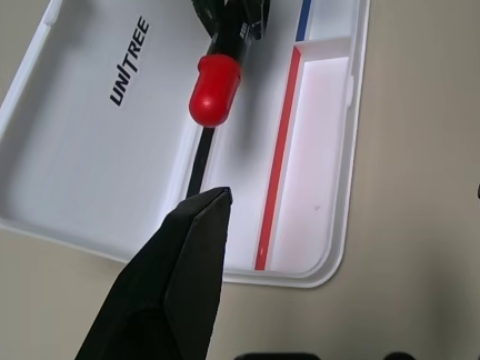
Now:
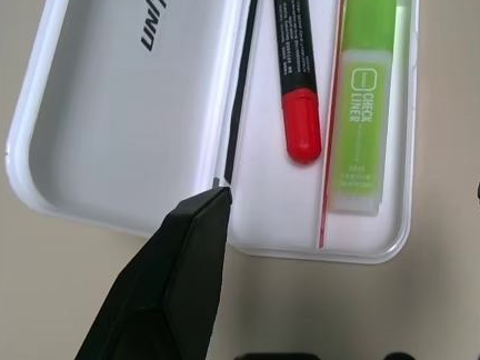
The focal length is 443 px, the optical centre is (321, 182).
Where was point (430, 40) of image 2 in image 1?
[370, 85]
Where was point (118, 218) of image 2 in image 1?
[73, 240]
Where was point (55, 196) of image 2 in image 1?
[11, 215]
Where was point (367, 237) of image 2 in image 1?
[304, 261]
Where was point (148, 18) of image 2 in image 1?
[118, 80]
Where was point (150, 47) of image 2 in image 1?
[119, 102]
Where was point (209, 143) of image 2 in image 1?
[172, 182]
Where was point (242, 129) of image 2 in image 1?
[204, 170]
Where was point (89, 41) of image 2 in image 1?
[54, 95]
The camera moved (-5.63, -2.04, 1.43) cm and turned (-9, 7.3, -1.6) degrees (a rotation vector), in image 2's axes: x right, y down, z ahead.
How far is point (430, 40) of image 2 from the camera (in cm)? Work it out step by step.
In image 1: (370, 85)
Lens distortion: small
Corrected for the turn = (370, 85) rotated by (9, -7.3, 1.6) degrees = (318, 10)
Shift in x = 318 − 430 = -112 px
Pixels from centre = 318 − 321 = -3 px
Depth = (focal length × move right − pixels from centre × move ahead) / shift = (443 × (-5.63) − (-3) × 1.43) / (-112) = (-2494.09 − (-4.29)) / (-112) = -2489.8 / (-112) = 22.2 cm
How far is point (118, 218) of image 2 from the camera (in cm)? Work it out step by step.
In image 1: (73, 240)
Lens distortion: small
Corrected for the turn = (73, 240) rotated by (9, -7.3, 1.6) degrees = (-6, 164)
Shift in x = -6 − 118 = -124 px
Pixels from centre = -6 − 321 = -327 px
Depth = (focal length × move right − pixels from centre × move ahead) / shift = (443 × (-5.63) − (-327) × 1.43) / (-124) = (-2494.09 − (-467.61)) / (-124) = -2026.48 / (-124) = 16.3 cm
